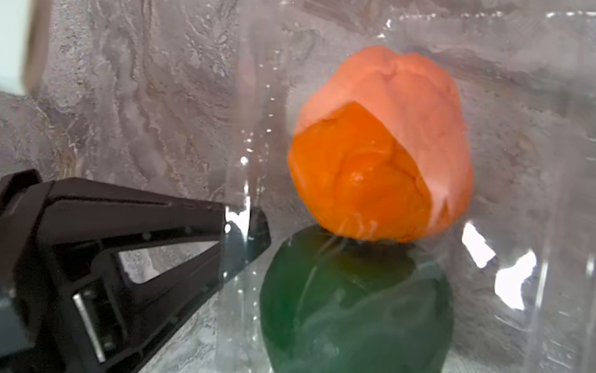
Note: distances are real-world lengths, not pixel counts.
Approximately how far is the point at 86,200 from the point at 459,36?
18.0cm

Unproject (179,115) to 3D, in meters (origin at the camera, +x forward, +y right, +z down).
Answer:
(0.270, -0.071, -0.041)

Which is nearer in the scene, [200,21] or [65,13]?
[200,21]

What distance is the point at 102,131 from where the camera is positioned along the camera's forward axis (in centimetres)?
29.0

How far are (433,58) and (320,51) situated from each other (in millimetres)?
60

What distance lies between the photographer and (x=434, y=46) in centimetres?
22.1

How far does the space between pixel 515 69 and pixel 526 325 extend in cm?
10.6

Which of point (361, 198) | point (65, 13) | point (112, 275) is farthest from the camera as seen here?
point (65, 13)

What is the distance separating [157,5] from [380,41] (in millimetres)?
148

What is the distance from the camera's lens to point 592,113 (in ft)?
0.639

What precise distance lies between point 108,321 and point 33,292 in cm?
3.9

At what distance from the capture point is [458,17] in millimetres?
218

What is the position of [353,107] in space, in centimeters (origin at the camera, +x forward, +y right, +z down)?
(15.2, 1.9, -2.6)

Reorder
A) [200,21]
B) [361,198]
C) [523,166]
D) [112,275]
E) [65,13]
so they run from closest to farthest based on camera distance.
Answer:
1. [361,198]
2. [112,275]
3. [523,166]
4. [200,21]
5. [65,13]

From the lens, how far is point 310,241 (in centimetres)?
16.8

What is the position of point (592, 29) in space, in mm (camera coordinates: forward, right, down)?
(197, 131, -66)

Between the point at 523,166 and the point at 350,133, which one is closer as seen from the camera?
the point at 350,133

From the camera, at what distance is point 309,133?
0.515ft

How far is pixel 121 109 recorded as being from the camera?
0.286 meters

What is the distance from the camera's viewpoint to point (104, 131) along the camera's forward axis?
11.40 inches

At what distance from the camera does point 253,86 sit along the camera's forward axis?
0.254 metres

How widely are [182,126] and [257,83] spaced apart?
53 millimetres

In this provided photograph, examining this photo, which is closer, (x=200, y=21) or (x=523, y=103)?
(x=523, y=103)
